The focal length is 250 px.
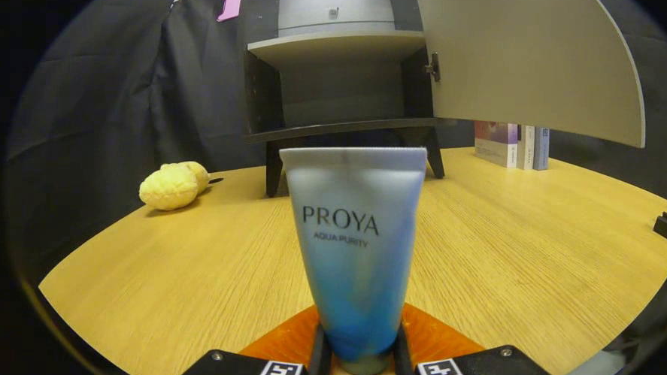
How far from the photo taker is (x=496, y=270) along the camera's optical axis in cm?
16.9

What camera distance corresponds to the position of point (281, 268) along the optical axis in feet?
0.726

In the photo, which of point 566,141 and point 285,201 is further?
point 566,141

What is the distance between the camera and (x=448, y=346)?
0.076m

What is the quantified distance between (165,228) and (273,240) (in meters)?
0.233

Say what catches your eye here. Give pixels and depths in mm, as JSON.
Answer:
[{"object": "blue-and-silver cosmetic tube", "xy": [356, 247], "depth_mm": 75}, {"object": "wooden table", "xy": [516, 255], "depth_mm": 181}, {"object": "dark cabinet", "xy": [336, 44], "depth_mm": 378}, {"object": "yellow plush toy", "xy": [172, 185], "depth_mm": 412}]

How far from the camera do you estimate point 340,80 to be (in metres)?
0.589

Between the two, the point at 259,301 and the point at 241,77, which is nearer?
the point at 259,301

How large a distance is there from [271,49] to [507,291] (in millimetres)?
510

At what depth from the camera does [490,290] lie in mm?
148

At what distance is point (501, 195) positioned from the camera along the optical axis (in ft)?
1.105

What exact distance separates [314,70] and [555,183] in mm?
635

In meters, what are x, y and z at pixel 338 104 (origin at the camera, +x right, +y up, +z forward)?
(0.007, 0.248, 0.612)

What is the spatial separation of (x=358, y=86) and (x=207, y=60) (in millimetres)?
694

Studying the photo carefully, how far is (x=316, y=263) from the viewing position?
0.082m

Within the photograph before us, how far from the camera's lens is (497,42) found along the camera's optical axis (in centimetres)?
18.7

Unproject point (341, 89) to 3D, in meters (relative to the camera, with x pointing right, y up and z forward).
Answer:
(0.013, 0.295, 0.598)

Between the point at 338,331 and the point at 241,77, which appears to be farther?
the point at 241,77
